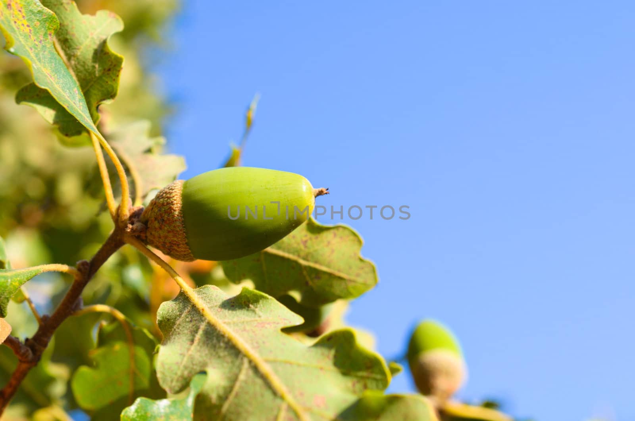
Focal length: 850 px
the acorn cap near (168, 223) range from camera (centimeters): 15.1
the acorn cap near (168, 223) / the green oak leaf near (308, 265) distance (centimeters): 3.2
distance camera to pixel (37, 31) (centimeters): 14.9
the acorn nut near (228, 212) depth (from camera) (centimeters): 14.7
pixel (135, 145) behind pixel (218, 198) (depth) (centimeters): 4.7
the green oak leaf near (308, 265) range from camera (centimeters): 17.0
